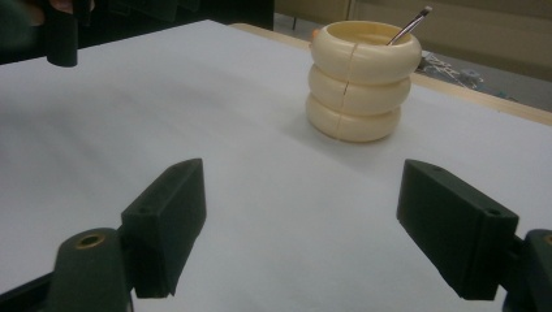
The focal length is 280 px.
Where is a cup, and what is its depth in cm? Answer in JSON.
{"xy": [363, 81], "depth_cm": 25.2}
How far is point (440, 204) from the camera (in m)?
0.079
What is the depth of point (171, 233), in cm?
7.0
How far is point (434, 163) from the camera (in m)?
0.278
